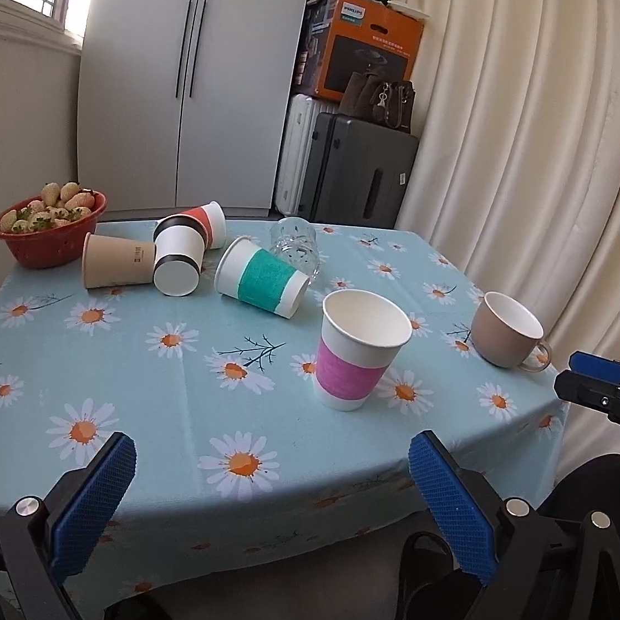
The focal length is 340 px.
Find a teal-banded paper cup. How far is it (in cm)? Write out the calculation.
Pixel: (249, 273)
Endpoints: (221, 259), (302, 297)
Size in pixels = √((302 - 221)² + (297 - 259)²) = 89 px
Actual size ≈ 9.9 cm
Depth = focal length · actual size / size in pixels = 340 · 9.9 / 89 = 37.8 cm
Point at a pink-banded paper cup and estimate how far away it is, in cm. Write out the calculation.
Pixel: (357, 321)
Endpoints: (355, 408), (370, 292)
Size in pixels = √((370 - 355)² + (408 - 292)²) = 117 px
Actual size ≈ 10.5 cm
Depth = focal length · actual size / size in pixels = 340 · 10.5 / 117 = 30.5 cm
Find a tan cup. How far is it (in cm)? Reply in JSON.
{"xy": [505, 331], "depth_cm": 35.4}
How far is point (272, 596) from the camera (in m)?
0.489
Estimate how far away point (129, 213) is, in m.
1.558
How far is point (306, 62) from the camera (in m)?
1.194
